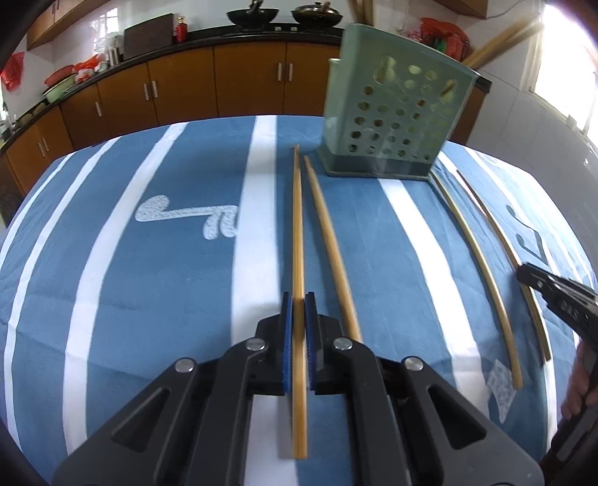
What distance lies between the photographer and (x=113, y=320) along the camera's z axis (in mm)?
108

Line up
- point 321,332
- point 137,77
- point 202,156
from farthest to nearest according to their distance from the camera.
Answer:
point 137,77
point 202,156
point 321,332

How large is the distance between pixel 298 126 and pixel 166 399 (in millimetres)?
310

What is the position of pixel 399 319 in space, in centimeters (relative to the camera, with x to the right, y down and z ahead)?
(6.3, 4.7, 12.8)

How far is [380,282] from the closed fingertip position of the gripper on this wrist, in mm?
57

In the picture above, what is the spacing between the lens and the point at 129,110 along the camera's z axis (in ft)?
2.971

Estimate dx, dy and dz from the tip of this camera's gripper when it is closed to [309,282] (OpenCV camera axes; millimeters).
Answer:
(7, -11, 10)

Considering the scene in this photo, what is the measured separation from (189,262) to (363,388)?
0.428 feet

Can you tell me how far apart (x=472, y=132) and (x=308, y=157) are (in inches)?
78.73

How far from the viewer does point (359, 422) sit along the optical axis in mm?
42

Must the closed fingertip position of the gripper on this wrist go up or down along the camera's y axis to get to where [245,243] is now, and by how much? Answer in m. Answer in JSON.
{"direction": "up", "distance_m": 0.035}

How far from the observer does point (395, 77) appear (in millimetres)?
132

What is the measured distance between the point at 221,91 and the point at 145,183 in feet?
3.771

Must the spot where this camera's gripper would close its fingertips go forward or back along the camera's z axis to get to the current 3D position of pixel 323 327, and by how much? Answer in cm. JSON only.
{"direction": "back", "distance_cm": 4.2}

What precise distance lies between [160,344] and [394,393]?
120 millimetres

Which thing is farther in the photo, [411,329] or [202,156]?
[202,156]

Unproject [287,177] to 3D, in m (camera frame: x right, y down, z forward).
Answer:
(-0.010, -0.062, 0.206)

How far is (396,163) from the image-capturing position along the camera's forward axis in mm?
210

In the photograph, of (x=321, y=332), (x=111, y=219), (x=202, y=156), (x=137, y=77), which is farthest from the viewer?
(x=137, y=77)

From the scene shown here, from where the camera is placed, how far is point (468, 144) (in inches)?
55.76

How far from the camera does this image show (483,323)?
125 mm

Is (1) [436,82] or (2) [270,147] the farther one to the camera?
(2) [270,147]

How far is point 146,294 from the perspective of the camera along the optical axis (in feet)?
0.405

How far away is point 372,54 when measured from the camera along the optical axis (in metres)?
0.117

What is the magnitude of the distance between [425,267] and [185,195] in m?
0.206

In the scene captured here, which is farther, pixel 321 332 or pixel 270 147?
pixel 270 147

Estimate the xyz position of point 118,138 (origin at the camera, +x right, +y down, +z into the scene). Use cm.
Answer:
(-29.6, -17.4, 26.0)
